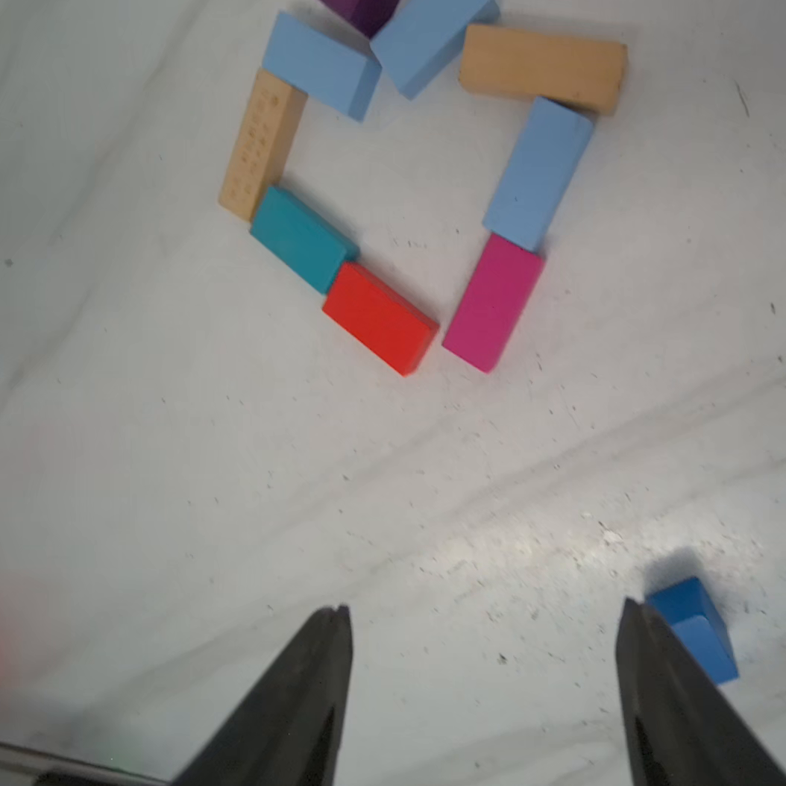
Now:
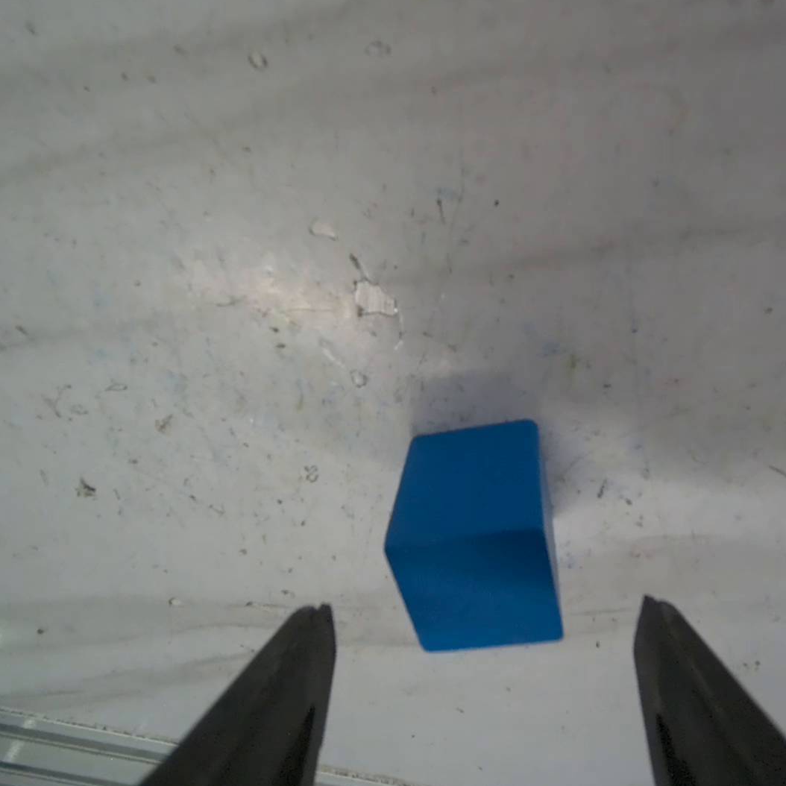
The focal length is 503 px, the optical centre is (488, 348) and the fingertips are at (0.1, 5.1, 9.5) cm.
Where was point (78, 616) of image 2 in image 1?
[496, 749]
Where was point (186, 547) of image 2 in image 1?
[547, 687]
